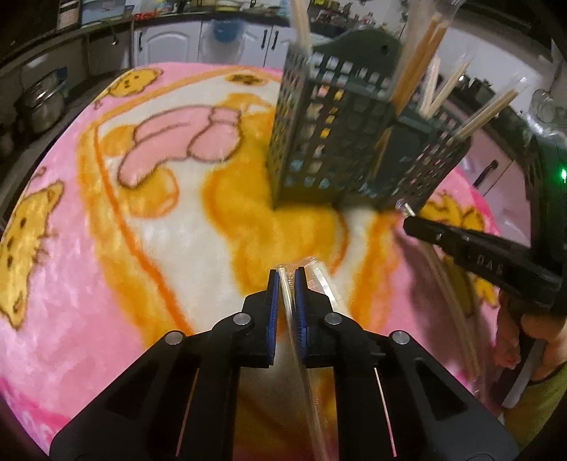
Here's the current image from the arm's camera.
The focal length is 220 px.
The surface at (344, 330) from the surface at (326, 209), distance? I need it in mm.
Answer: Around 133mm.
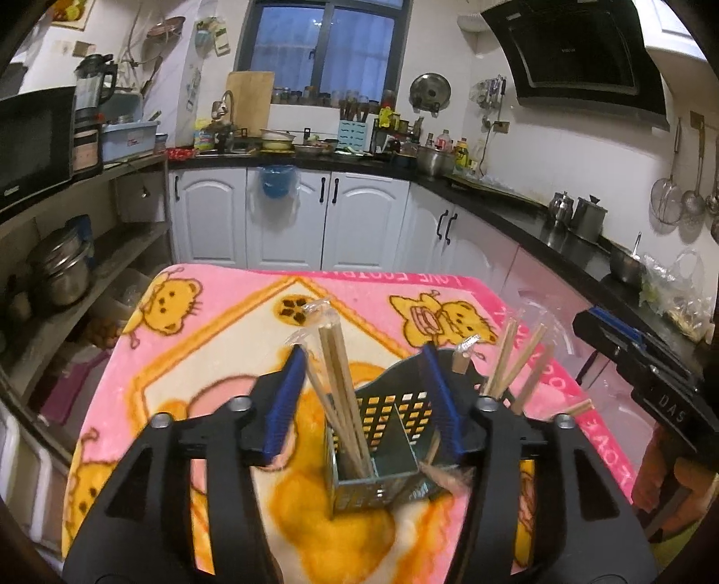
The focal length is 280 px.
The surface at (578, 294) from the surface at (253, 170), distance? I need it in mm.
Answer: Around 1337mm.
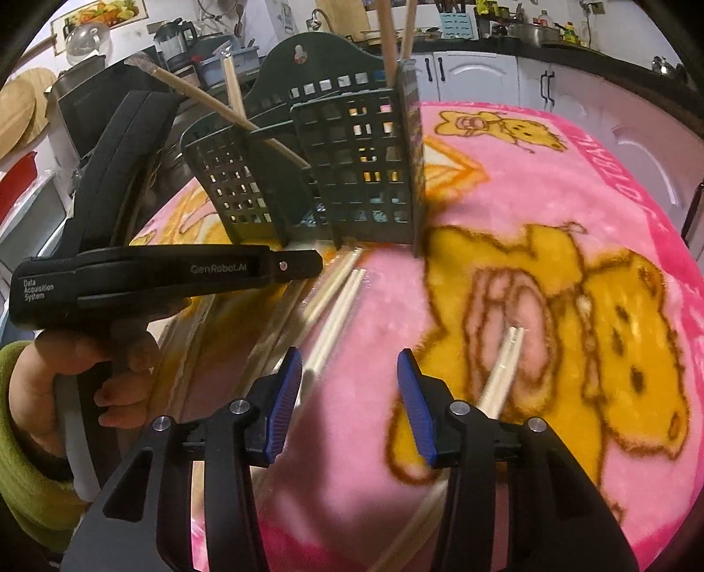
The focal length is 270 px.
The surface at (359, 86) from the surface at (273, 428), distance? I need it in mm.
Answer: Around 216mm.
